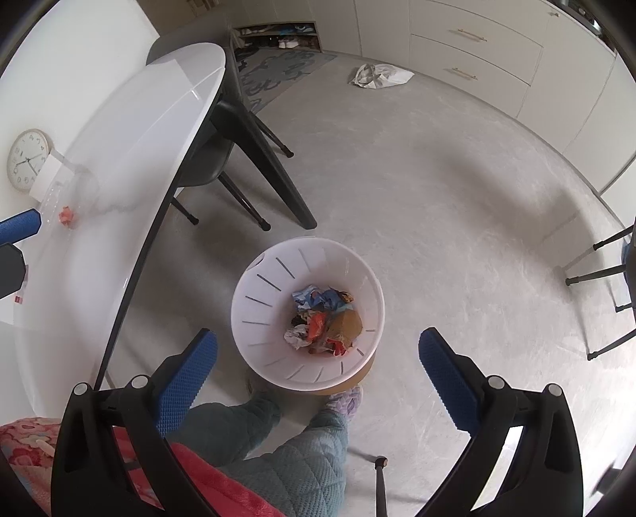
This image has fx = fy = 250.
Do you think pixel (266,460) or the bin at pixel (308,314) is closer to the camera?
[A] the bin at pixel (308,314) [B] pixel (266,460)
[B] pixel (266,460)
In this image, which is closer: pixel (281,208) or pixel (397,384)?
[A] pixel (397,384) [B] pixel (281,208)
[A] pixel (397,384)
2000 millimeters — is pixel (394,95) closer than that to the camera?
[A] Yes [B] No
[A] Yes
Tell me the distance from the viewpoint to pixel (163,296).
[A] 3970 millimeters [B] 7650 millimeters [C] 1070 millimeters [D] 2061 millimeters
[C] 1070 millimeters
